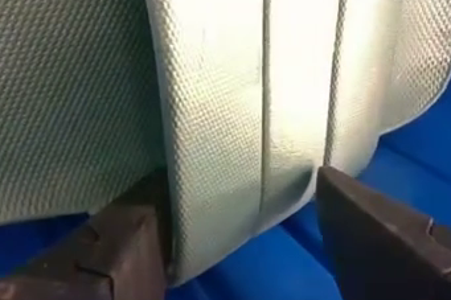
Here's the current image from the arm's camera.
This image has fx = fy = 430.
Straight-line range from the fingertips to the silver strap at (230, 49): 1.5 inches.
